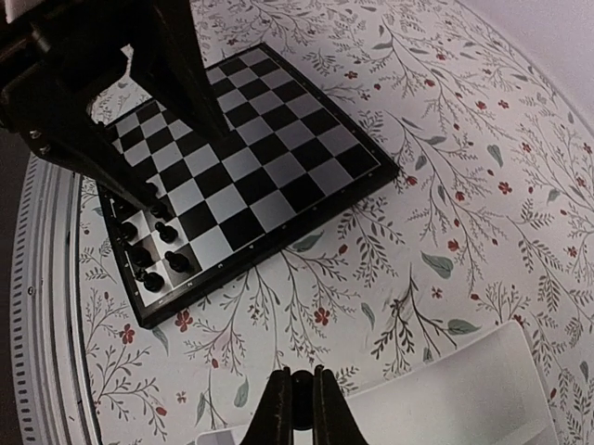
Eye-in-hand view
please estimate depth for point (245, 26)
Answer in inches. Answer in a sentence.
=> Point (245, 26) sits 18.2 in from the camera.
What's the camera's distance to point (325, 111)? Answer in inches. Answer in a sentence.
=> The z-distance from the camera to point (325, 111) is 13.0 in.
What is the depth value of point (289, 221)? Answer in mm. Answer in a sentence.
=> Seen from the camera, point (289, 221) lies at a depth of 277 mm.
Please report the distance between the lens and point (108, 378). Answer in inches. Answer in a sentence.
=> The z-distance from the camera to point (108, 378) is 9.4 in.
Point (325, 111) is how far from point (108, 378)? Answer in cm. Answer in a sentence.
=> A string stretched from point (108, 378) to point (325, 111) would measure 35.4 cm.
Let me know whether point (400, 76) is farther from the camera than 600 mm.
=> No.
